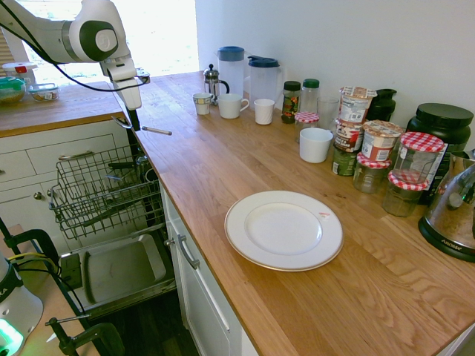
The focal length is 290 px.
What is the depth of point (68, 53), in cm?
64.7
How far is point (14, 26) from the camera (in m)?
0.59
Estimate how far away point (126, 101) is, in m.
0.74
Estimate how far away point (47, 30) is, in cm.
64.0
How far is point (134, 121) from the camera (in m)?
0.87
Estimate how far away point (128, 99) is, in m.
0.74
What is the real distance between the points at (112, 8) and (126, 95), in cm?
20.3
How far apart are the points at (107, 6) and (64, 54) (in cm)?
15.6
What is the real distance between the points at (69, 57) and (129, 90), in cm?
14.5
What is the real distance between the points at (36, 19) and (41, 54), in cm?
7.3
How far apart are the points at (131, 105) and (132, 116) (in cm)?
10.4
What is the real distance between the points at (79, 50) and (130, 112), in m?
0.23
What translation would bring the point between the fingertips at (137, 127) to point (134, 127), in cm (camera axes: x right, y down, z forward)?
-0.4, 0.0, -1.5
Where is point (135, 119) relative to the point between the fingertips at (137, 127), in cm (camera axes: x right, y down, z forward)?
0.4, -2.2, -3.1
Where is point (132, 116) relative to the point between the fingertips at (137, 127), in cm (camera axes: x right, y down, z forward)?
-0.1, -2.6, -4.0
